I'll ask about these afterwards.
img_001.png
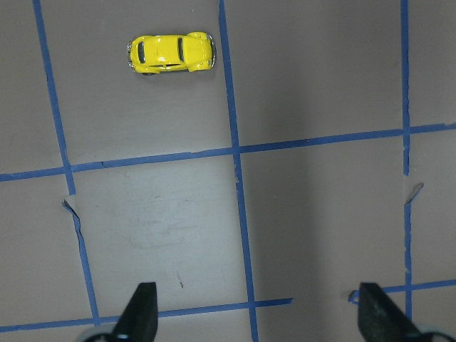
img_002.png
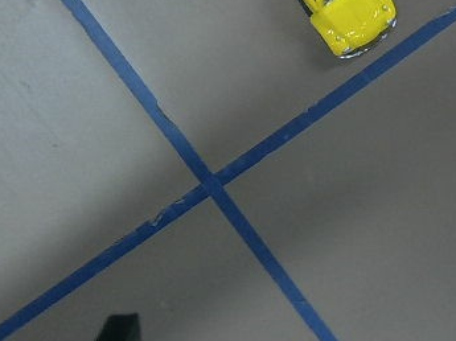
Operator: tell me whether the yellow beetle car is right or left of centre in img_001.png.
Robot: Left.
